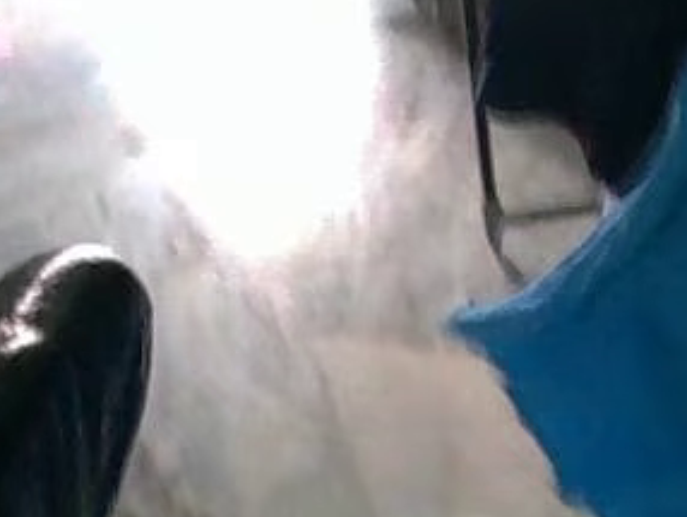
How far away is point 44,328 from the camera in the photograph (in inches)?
3.09

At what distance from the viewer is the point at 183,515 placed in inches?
39.75

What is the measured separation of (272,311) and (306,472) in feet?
0.867

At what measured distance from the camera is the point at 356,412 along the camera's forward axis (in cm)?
109.2

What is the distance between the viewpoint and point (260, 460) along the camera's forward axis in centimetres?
105.4

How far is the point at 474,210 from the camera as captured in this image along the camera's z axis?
1.354 m

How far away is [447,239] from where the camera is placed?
1.309 m

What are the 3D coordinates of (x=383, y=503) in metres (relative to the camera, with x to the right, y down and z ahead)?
(0.042, 0.248, 0.992)

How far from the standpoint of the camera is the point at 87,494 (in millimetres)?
81

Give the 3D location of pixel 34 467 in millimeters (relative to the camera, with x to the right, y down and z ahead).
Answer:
(-22, 15, 70)

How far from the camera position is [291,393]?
112.6 centimetres

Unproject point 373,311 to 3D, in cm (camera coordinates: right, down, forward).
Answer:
(3.9, 6.5, 122.0)

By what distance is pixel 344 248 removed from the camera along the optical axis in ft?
4.332
